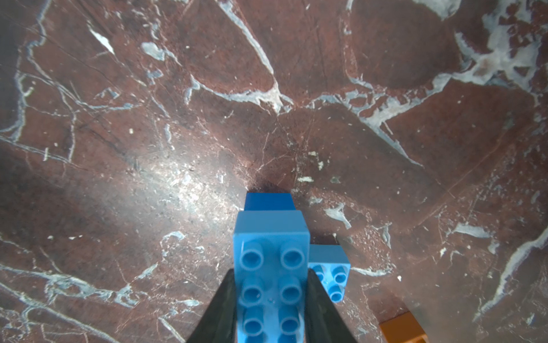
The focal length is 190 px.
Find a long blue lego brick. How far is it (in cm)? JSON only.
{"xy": [271, 233], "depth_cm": 7.9}
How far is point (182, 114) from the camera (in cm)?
12.1
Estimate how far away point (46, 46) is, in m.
0.108
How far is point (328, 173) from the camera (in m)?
0.136
